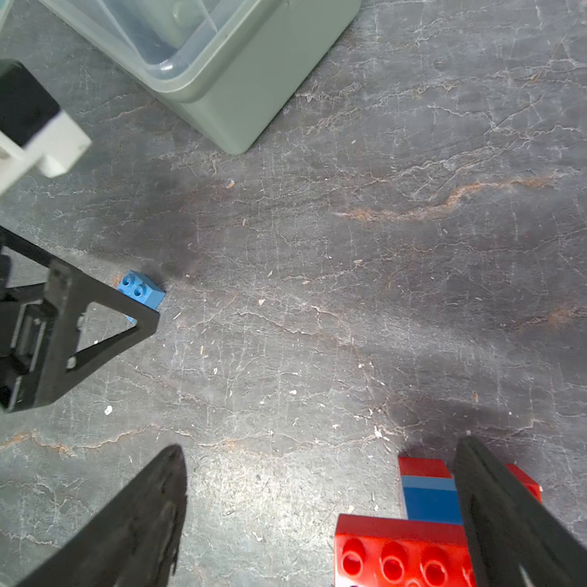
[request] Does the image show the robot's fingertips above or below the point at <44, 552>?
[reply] above
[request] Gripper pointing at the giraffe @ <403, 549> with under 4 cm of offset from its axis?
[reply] no
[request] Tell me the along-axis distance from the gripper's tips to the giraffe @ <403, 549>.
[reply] 1.4 cm
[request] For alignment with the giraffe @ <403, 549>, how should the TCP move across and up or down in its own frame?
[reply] right: 3.5 cm, down: 6.4 cm
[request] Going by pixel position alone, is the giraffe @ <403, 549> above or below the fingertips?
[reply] below
